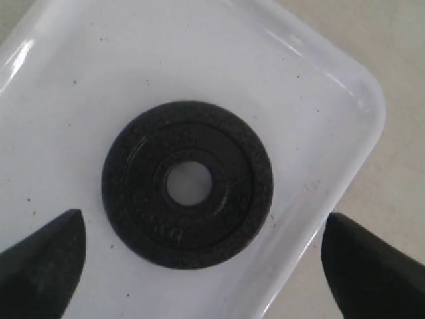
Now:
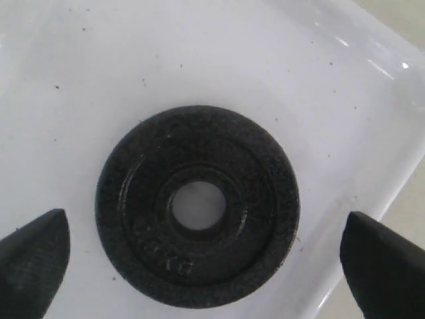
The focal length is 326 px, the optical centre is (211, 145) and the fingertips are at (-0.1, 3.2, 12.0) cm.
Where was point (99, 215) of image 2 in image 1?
[105, 185]
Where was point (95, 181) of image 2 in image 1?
[103, 157]
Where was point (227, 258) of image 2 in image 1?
[212, 226]
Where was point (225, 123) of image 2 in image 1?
[213, 114]
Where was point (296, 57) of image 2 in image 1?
[269, 68]
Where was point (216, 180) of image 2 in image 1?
[205, 160]
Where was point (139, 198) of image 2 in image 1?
[139, 173]
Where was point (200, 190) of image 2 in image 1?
[190, 172]
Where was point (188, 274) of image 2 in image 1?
[178, 239]
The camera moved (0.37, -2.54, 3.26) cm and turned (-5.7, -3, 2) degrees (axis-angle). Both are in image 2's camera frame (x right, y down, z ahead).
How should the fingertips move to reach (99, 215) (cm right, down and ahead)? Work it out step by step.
Match in image 1: (105, 185)
Lens distortion: small
Corrected for the turn = (105, 185) rotated by (5.7, 3, -2) degrees = (125, 155)
Shift in y = 155 - 215 = -60 px
Pixels from centre = 155 - 145 = 10 px
Depth = (focal length · move down - pixels from centre · move ahead) / shift = (326 · (-2.54) - 10 · 3.26) / (-60) = (-828.04 - 32.6) / (-60) = -860.64 / (-60) = 14.3 cm
Right of the camera = (x - centre x) · depth / focal length = (99 - 211) · 14.3 / 326 = -4.9 cm
Down from the camera = (y - centre y) · depth / focal length = (215 - 145) · 14.3 / 326 = 3.1 cm
From the fingertips = (right, down, depth) - fingertips = (-4.9, 3.1, 14.3) - (-0.1, 3.2, 12.0) = (-4.8, -0.1, 2.3) cm
Between the fingers? no
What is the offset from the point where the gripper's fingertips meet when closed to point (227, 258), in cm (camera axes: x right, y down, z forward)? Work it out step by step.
Match in image 1: (212, 226)
Lens distortion: small
Corrected for the turn = (212, 226) rotated by (5.7, 3, -2) degrees = (231, 192)
Shift in y = 192 - 258 = -66 px
Pixels from centre = 192 - 145 = 47 px
Depth = (focal length · move down - pixels from centre · move ahead) / shift = (326 · (-2.54) - 47 · 3.26) / (-66) = (-828.04 - 153.22) / (-66) = -981.26 / (-66) = 14.9 cm
Right of the camera = (x - centre x) · depth / focal length = (227 - 211) · 14.9 / 326 = 0.7 cm
Down from the camera = (y - centre y) · depth / focal length = (258 - 145) · 14.9 / 326 = 5.2 cm
From the fingertips = (right, down, depth) - fingertips = (0.7, 5.2, 14.9) - (-0.1, 3.2, 12.0) = (0.8, 2.0, 2.9) cm
Between the fingers? no
